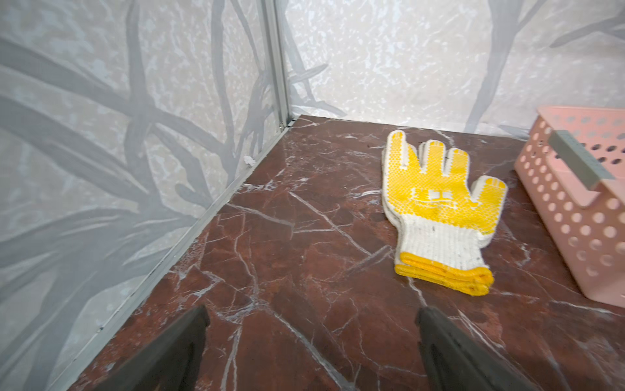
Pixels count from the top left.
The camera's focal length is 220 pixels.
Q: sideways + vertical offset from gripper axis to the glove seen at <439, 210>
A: Right: 14.7 cm and down: 4.1 cm.
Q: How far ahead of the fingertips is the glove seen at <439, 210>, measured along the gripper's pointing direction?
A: 15.5 cm.
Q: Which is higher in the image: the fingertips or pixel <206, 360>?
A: The fingertips.
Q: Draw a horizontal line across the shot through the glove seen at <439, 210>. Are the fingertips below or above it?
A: Below.
